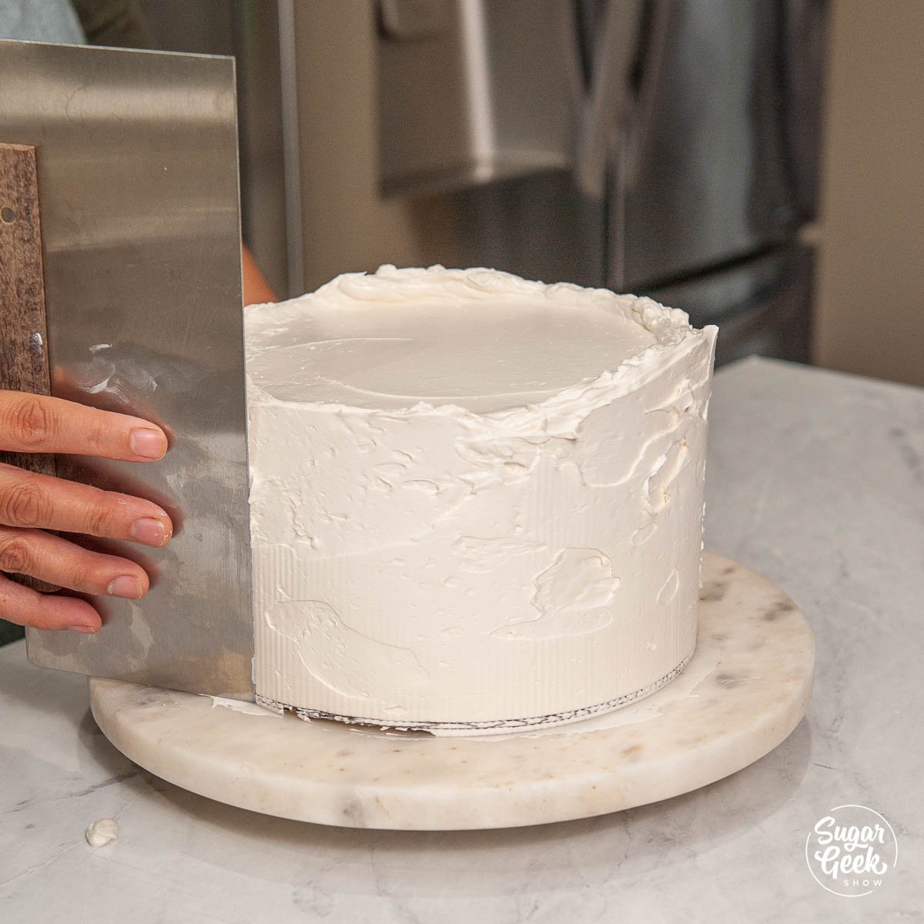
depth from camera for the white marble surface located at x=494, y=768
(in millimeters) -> Looks like 665 mm.
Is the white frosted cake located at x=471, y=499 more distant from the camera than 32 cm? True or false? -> true
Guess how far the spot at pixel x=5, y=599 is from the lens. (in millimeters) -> It's roughly 706 mm from the lens.
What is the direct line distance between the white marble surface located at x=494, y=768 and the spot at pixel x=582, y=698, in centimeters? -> Close to 5.4 cm.
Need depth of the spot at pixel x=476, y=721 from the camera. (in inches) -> Roughly 27.2 in from the viewpoint.
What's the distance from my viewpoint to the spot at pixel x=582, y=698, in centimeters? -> 70.0 cm.
